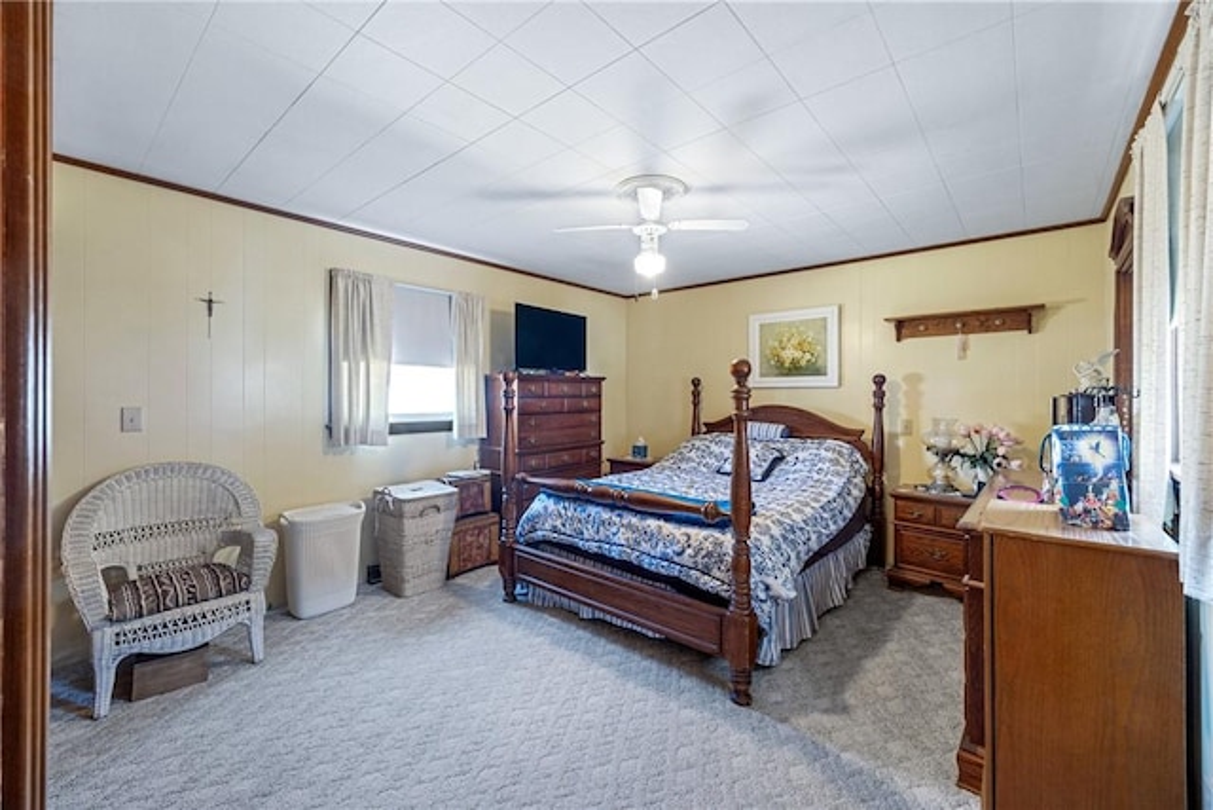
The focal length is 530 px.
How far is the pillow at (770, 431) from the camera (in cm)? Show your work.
Edge pixels: (747, 430), (787, 432)
True span ≈ 35.8 cm
Apparent span = √((787 − 747)² + (432 − 430)²) = 40 px
Distance = focal length × true span ÷ apparent span = 530 × 35.8 ÷ 40 = 474.4 cm
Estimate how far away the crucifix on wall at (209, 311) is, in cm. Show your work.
Edge pixels: (199, 296), (210, 337)
True span ≈ 25.5 cm
Apparent span = √((210 − 199)² + (337 − 296)²) = 42 px
Distance = focal length × true span ÷ apparent span = 530 × 25.5 ÷ 42 = 321.8 cm
